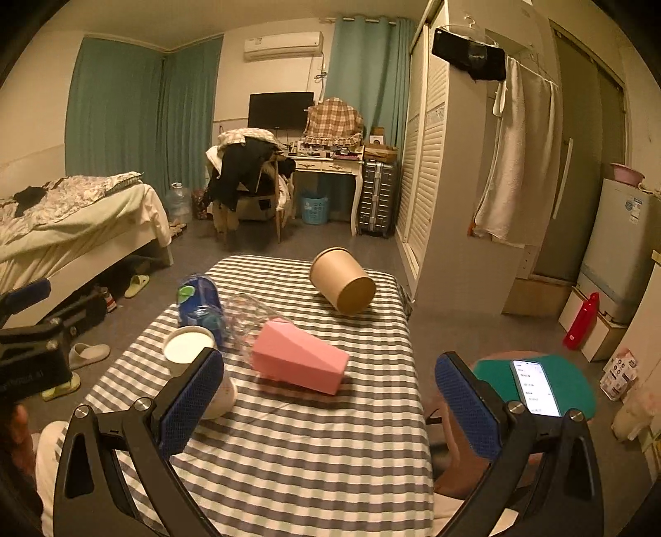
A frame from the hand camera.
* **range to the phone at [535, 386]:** 296 mm.
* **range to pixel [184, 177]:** 2914 mm.
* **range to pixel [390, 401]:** 258 mm.
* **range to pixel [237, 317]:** 299 mm.
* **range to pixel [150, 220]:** 1293 mm.
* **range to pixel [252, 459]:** 185 mm.
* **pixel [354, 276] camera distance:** 379 mm.
